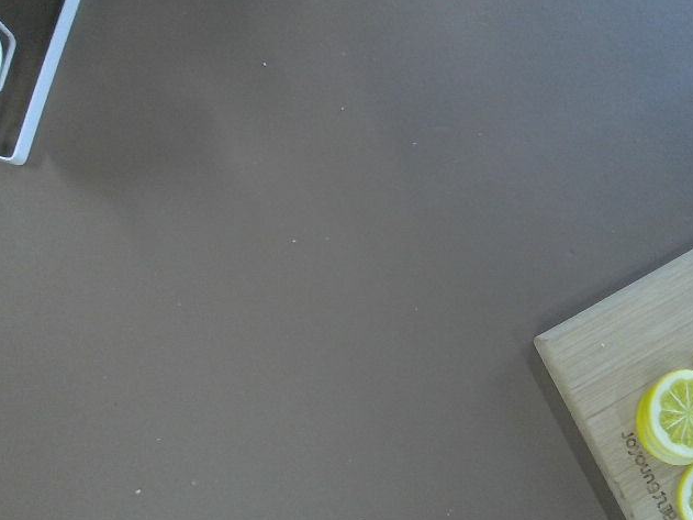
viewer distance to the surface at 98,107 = 37.9 centimeters
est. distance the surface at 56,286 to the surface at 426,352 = 26.7 centimeters
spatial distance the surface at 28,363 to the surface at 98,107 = 19.0 centimeters
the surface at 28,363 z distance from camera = 35.2 centimeters
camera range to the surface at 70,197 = 36.9 centimeters
